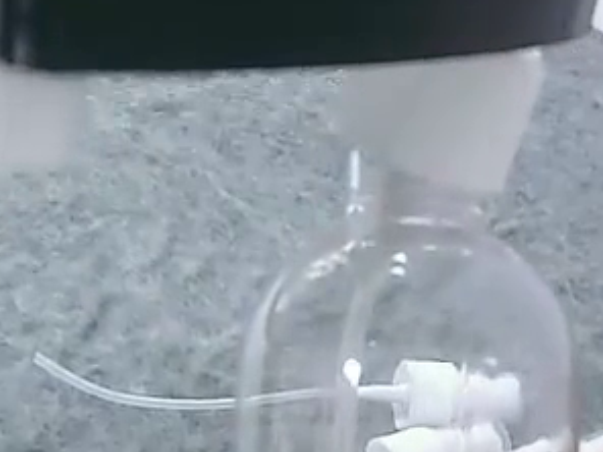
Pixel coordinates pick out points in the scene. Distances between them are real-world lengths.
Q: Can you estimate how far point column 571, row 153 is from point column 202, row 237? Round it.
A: roughly 7 inches
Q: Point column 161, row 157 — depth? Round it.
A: roughly 15 inches
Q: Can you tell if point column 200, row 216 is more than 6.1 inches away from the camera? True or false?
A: true
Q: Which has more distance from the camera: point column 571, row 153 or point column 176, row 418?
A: point column 571, row 153
